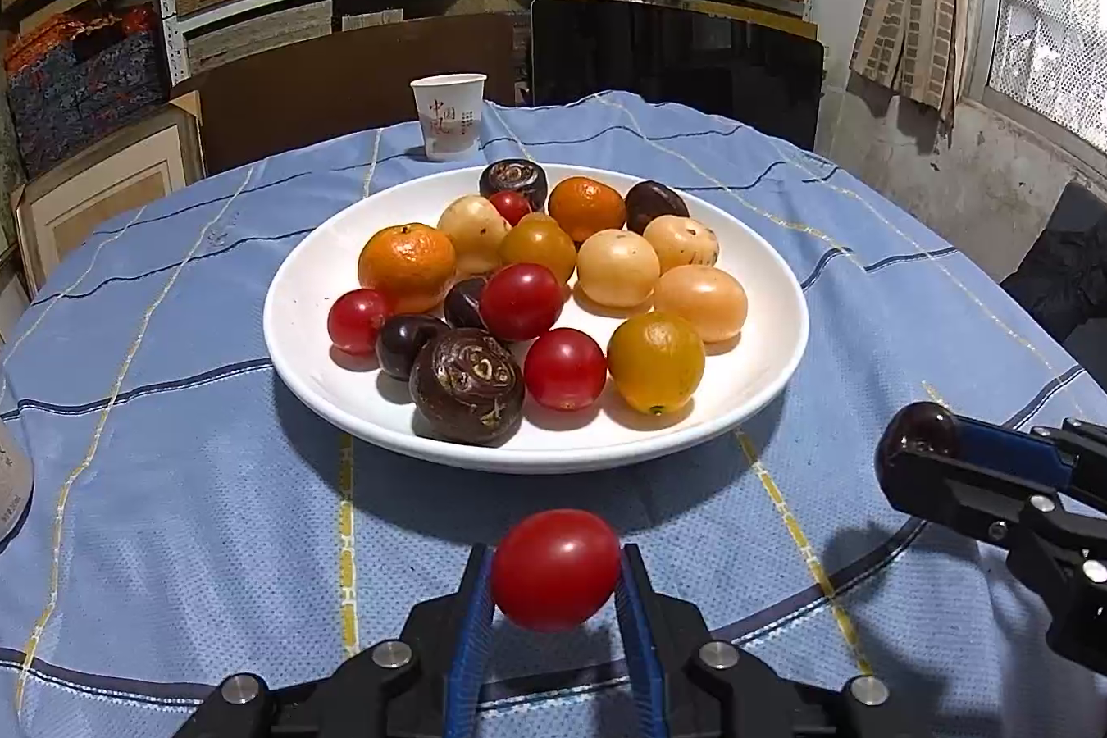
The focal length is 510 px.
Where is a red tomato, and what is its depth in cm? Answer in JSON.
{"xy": [557, 581], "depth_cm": 10.4}
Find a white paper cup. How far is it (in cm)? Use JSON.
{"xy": [448, 116], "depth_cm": 39.4}
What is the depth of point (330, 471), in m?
0.181
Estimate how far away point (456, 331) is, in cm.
17.4
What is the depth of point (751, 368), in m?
0.201
